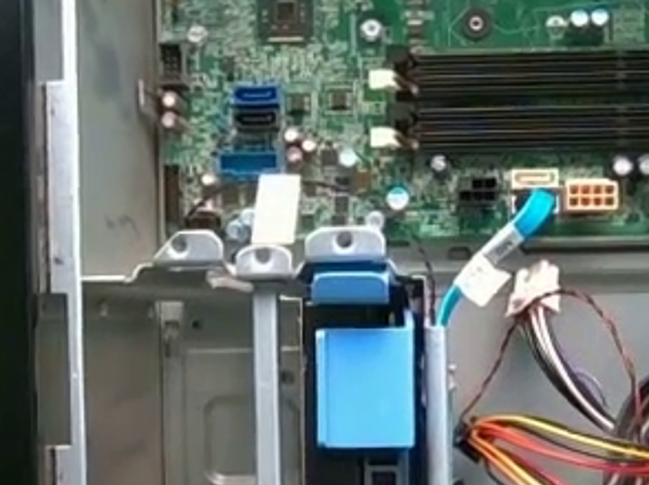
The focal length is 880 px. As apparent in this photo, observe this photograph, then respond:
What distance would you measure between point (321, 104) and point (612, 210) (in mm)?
115

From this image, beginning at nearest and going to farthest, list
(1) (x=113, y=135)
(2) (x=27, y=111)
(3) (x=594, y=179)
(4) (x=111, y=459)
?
(2) (x=27, y=111) → (4) (x=111, y=459) → (1) (x=113, y=135) → (3) (x=594, y=179)

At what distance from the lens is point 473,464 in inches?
13.23

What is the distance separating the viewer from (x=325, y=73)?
1.114 ft

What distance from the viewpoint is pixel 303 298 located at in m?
0.20

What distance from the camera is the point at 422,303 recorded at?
7.83 inches

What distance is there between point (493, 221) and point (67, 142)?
0.18m

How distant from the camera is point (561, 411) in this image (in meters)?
0.33

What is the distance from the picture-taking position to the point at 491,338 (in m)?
0.34

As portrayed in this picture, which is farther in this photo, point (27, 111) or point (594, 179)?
point (594, 179)

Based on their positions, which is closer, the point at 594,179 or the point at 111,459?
the point at 111,459

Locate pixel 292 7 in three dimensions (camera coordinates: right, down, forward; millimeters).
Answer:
(-12, -88, 342)

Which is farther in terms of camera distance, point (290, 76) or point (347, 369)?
point (290, 76)

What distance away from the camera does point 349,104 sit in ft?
1.10

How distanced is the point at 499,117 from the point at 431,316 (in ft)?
0.46

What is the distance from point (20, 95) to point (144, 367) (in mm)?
158

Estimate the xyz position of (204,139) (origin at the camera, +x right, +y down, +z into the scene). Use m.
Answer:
(-0.046, -0.038, 0.341)

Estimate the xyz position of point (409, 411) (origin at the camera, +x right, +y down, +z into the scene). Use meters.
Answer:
(0.019, 0.037, 0.187)

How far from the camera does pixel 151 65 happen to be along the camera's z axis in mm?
340

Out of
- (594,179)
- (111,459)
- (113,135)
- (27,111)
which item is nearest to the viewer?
(27,111)

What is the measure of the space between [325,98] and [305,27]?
0.03 meters

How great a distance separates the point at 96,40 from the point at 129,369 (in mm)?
108

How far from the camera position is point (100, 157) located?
0.928 ft
